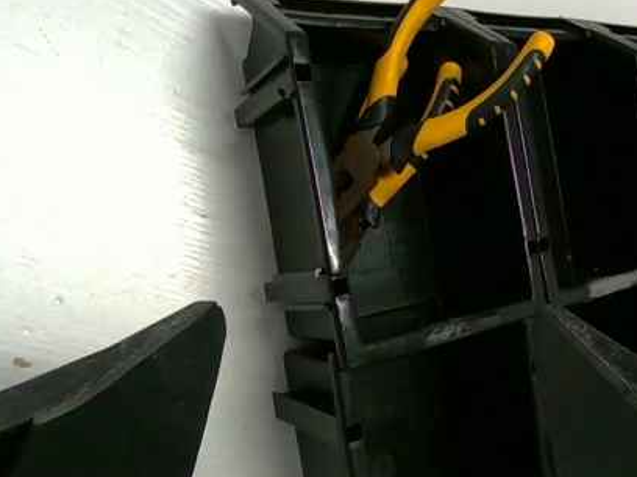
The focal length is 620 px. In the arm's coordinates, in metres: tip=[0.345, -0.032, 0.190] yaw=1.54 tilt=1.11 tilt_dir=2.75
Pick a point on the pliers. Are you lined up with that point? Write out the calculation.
Pliers: at (383, 156)
Spot straight below the gripper: (172, 315)
Offset right in the picture ≈ 0.083 m
Offset up in the picture ≈ 0.079 m
Picture right, in the arm's axes = (cos(yaw), sin(yaw)) = (cos(1.54), sin(1.54)) = (0.031, 1.000)
Picture up, in the arm's axes = (-sin(yaw), cos(yaw)) = (-1.000, 0.031)
Move = offset right × picture right + offset up × picture up = 0.083 × (0.031, 1.000) + 0.079 × (-1.000, 0.031) = (-0.076, 0.085) m
Goal = tip + move = (0.345, -0.032) + (-0.076, 0.085) = (0.269, 0.053) m
Distance to move = √((-0.076)² + 0.085²) = 0.114 m
Lined up (within 0.02 m)? 0.114 ≥ 0.02, so no
